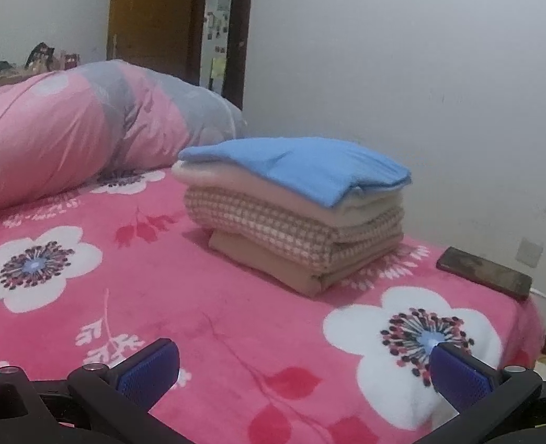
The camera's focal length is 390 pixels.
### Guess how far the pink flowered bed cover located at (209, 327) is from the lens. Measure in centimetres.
44.2 cm.

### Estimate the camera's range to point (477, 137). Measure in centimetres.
119.1 cm.

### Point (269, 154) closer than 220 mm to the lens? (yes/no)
No.

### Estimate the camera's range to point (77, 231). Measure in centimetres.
65.9 cm.

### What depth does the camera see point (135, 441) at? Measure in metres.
0.065 m.

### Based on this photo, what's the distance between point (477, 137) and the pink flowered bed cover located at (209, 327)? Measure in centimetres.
114.9 cm.

